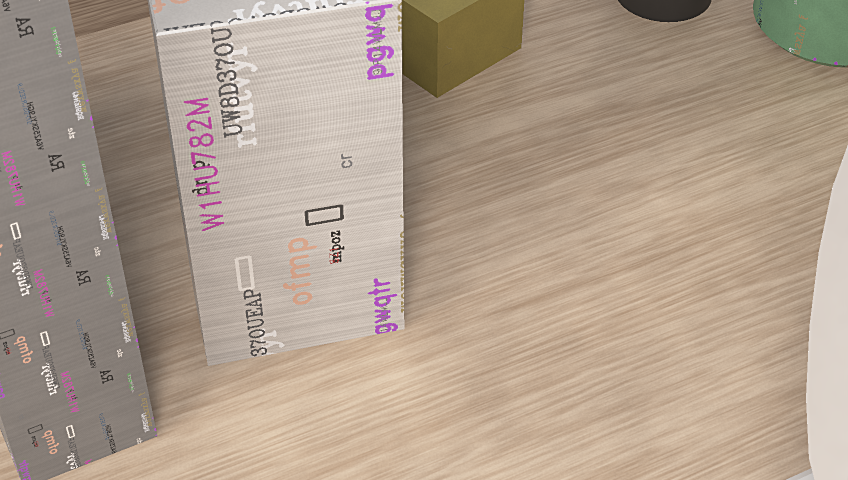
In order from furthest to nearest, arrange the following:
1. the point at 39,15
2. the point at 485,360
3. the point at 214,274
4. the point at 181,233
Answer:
the point at 181,233, the point at 485,360, the point at 214,274, the point at 39,15

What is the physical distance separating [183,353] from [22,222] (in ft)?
0.506

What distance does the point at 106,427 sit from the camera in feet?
1.935

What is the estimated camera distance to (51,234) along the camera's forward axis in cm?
51.0

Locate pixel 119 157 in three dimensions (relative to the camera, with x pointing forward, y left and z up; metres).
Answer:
(0.731, 0.151, 0.041)

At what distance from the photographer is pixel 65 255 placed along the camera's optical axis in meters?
0.520

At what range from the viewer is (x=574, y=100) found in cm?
76.3

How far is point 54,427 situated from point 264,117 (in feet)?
0.488

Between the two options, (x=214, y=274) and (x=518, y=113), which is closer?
(x=214, y=274)

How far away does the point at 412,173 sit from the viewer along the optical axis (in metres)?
0.723

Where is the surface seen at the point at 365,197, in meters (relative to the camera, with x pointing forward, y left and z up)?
(0.588, 0.023, 0.017)

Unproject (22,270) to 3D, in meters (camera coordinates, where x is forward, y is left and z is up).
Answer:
(0.515, 0.140, -0.011)

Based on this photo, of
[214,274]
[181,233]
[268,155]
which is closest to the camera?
[268,155]

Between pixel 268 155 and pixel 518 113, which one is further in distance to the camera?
pixel 518 113

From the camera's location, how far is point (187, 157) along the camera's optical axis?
55.1 centimetres

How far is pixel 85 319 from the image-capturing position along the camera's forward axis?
0.545m

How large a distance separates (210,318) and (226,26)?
149 mm

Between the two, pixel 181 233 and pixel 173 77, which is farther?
pixel 181 233

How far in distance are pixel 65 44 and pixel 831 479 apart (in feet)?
0.867

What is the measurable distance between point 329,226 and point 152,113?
198 mm

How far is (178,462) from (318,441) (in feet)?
0.189

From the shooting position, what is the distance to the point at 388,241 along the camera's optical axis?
609 millimetres

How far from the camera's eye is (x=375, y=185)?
585 mm
